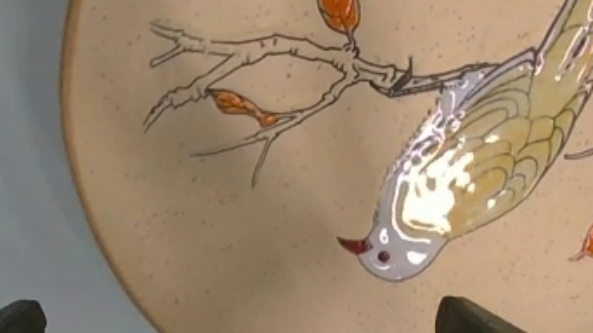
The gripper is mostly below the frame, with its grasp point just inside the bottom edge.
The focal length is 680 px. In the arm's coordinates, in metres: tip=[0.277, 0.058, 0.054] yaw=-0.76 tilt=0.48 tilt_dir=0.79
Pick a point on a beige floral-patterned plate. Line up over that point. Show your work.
Beige floral-patterned plate: at (257, 215)
Spot straight below the gripper: (237, 248)
Gap right in the picture: about 0.005 m
Gap up in the picture: about 0.009 m
Picture right, in the arm's axes = (cos(yaw), sin(yaw)) = (cos(-0.76), sin(-0.76)) = (0.725, -0.689)
Picture up, in the arm's axes = (-sin(yaw), cos(yaw)) = (0.689, 0.725)
Move = gap right * picture right + gap up * picture up = 0.005 * (0.725, -0.689) + 0.009 * (0.689, 0.725) = (0.010, 0.003) m
New position = tip + move = (0.277, 0.058) + (0.010, 0.003) = (0.287, 0.061) m
Distance to move = sqrt(0.010^2 + 0.003^2) = 0.010 m
Lined up to begin with (within 0.02 m)? 0.010 < 0.02, so yes
